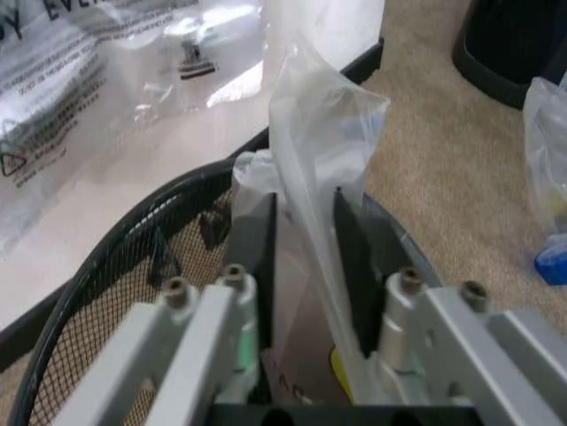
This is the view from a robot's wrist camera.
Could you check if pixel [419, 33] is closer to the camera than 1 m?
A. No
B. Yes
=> B.
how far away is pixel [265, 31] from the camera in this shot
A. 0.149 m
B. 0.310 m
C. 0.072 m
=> B.
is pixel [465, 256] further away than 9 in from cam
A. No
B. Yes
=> B.
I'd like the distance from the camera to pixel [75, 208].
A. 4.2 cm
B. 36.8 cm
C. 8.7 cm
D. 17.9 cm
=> B.
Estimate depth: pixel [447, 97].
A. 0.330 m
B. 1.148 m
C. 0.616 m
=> C.
